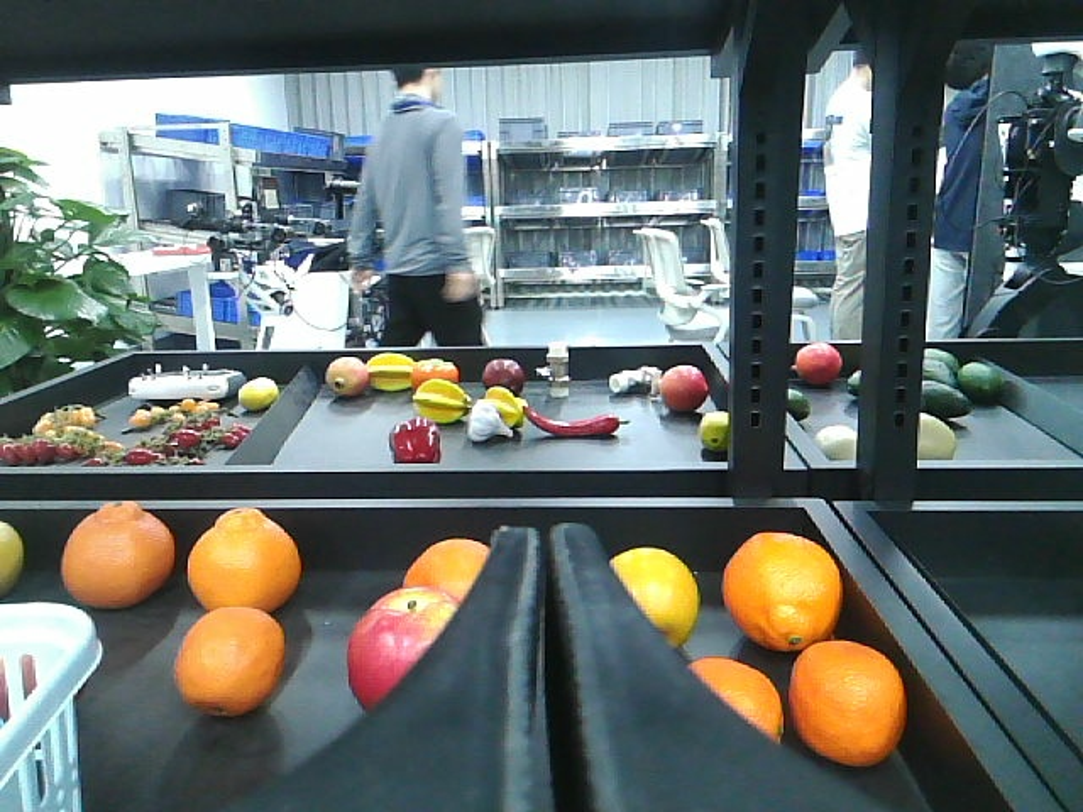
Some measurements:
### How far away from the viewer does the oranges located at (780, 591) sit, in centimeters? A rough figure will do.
Approximately 65 cm.

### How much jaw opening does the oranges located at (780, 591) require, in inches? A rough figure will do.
4 in or so.

